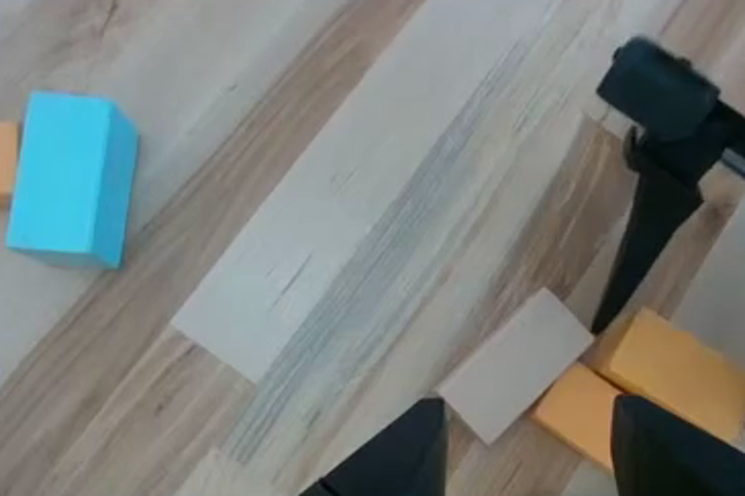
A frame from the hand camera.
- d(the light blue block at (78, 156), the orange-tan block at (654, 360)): 23.7 cm
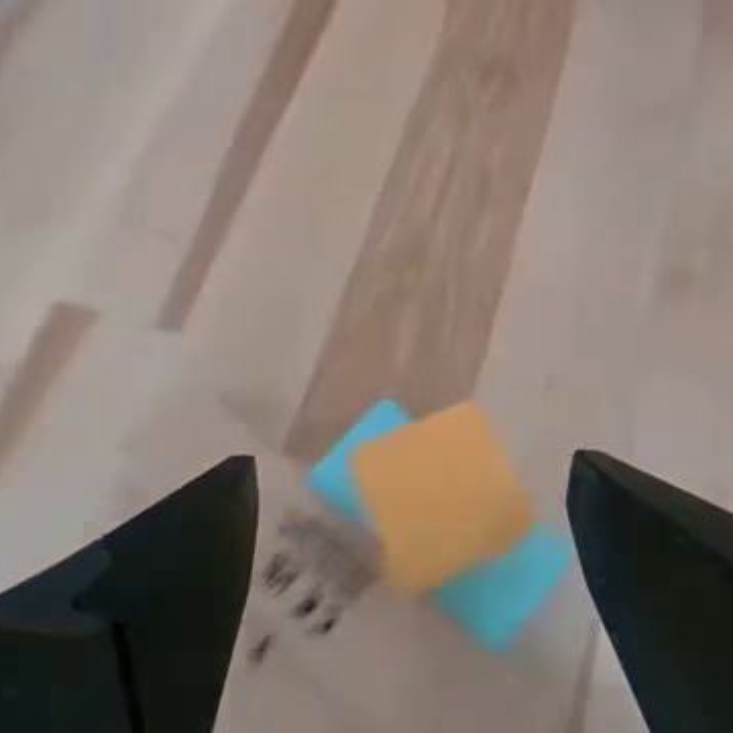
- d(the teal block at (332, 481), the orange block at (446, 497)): 4.2 cm
